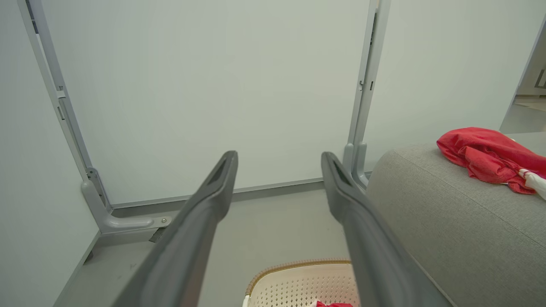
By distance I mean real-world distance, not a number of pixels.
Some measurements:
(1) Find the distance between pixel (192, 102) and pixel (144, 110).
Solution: Roughly 147 millimetres.
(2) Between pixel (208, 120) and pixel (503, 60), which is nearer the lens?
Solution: Pixel (208, 120).
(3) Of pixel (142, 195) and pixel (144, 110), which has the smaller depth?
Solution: Pixel (144, 110).
